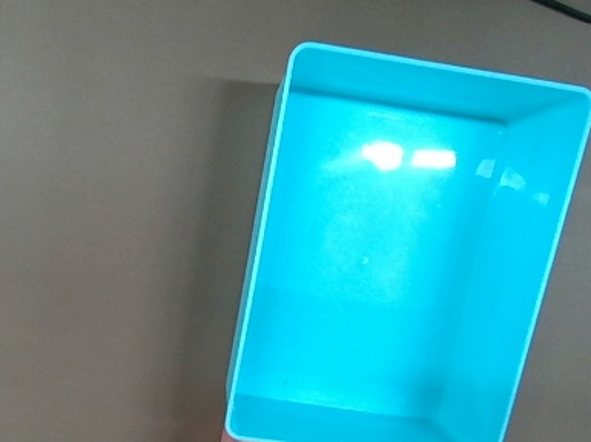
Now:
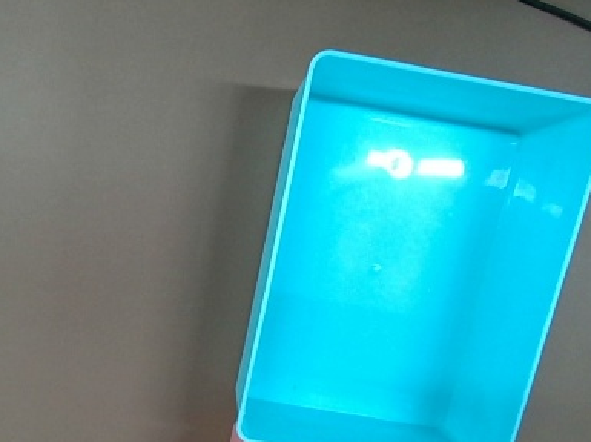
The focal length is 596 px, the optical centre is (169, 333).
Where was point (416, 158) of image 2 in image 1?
[406, 150]
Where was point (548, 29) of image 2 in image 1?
[532, 17]
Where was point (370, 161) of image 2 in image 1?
[356, 154]
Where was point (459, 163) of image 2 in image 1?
[450, 154]
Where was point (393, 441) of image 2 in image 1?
[384, 434]
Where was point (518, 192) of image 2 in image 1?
[504, 181]
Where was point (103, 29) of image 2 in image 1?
[84, 27]
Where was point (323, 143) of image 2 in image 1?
[307, 136]
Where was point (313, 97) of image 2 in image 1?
[296, 90]
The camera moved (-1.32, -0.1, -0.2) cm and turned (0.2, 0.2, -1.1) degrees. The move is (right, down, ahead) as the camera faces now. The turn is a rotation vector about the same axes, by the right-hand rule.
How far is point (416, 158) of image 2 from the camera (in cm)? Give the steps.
In image 1: (406, 150)
Lens distortion: small
Without the rotation = (406, 150) rotated by (-0.2, -0.2, 1.1) degrees = (407, 157)
Parallax in x = 407 − 416 = -9 px, too small to triangulate
Estimated depth ≈ 56.1 cm
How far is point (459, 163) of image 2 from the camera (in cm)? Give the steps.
In image 1: (450, 154)
Lens distortion: small
Without the rotation = (450, 154) rotated by (-0.2, -0.2, 1.1) degrees = (451, 162)
Parallax in x = 451 − 459 = -8 px, too small to triangulate
Estimated depth ≈ 56.2 cm
